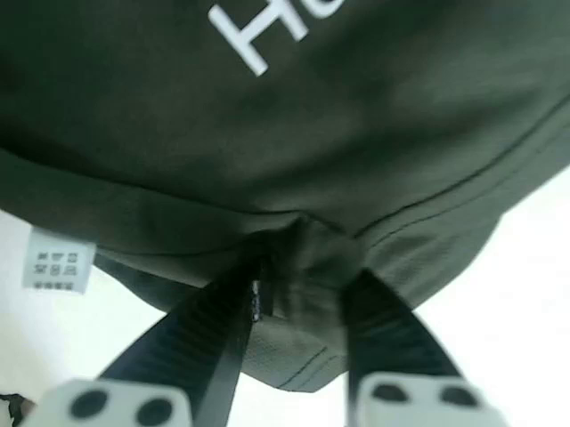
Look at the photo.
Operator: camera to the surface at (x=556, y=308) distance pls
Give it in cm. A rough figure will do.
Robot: 16 cm
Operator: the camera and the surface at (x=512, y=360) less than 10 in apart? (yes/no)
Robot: yes
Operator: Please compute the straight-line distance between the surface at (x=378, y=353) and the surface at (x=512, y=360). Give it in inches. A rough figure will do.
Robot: 4 in
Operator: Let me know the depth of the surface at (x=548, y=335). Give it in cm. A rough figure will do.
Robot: 16 cm
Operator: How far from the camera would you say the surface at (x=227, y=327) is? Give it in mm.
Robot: 101 mm
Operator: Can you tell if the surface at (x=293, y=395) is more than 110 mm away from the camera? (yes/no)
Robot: yes
